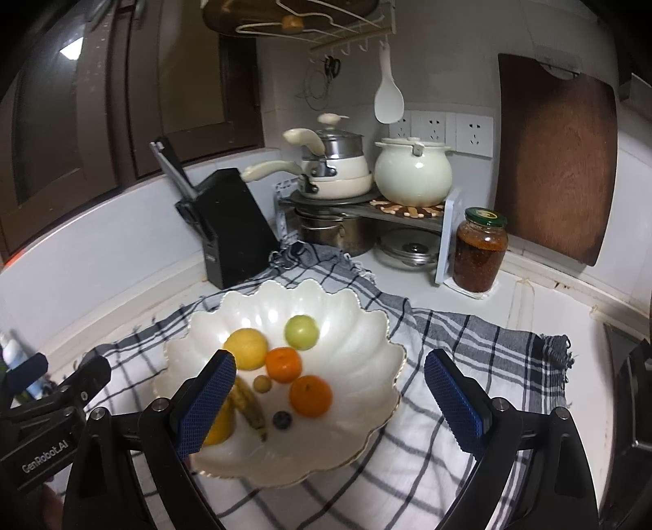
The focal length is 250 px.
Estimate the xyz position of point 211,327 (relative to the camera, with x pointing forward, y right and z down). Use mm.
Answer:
(327, -168, 67)

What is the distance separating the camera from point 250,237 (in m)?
0.484

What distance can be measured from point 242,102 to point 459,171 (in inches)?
22.40

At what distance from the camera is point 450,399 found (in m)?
0.080

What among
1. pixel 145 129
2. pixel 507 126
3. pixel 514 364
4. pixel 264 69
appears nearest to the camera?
pixel 514 364

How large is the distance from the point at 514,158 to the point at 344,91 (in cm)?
41.7

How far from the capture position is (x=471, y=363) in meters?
0.292

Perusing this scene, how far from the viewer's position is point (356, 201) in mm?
493

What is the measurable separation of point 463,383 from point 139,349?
47.4cm

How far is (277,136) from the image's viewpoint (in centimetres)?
57.9

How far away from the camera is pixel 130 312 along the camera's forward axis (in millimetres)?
409

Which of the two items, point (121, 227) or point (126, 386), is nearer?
point (126, 386)

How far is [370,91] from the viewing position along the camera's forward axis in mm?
486

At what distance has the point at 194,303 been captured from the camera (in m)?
0.430

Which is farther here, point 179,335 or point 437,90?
point 437,90

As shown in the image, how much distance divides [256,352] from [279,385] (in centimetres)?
5.0

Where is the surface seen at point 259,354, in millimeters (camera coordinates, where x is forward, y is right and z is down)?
(300, -88, 94)

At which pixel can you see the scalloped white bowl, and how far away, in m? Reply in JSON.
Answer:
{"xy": [359, 326], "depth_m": 0.323}
